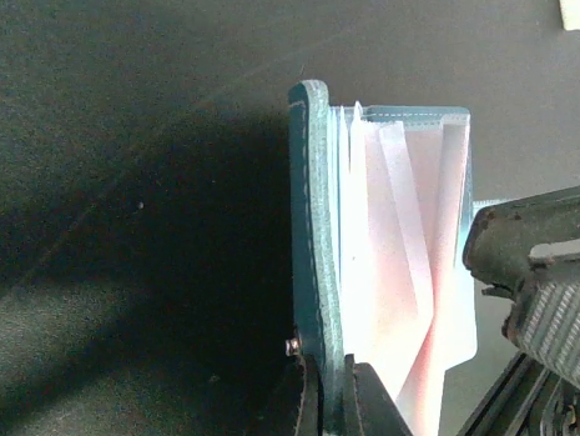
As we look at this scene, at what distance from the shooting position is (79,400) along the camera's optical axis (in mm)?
102

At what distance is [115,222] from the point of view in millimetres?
108

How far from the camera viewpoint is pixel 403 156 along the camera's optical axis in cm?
13.6

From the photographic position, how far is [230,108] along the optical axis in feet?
0.431

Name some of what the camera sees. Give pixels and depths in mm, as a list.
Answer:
- teal panel (319, 277): 86 mm

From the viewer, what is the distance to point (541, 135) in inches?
14.54

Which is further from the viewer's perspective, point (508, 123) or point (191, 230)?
point (508, 123)

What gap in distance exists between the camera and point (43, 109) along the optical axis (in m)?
0.096

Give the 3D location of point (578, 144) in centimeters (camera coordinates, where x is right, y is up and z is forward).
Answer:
(29.2, 7.5, 47.4)

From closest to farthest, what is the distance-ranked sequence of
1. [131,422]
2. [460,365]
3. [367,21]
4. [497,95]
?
[131,422], [367,21], [460,365], [497,95]

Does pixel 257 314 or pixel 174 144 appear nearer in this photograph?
pixel 174 144

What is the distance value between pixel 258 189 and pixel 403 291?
51mm

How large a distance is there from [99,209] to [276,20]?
0.077 meters

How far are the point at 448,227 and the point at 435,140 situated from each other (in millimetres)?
27

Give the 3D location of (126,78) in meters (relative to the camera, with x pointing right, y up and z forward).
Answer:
(-0.035, 0.030, 0.109)

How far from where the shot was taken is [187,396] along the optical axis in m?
0.121

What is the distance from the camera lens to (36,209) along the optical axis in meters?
0.096

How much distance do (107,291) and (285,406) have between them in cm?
5.2
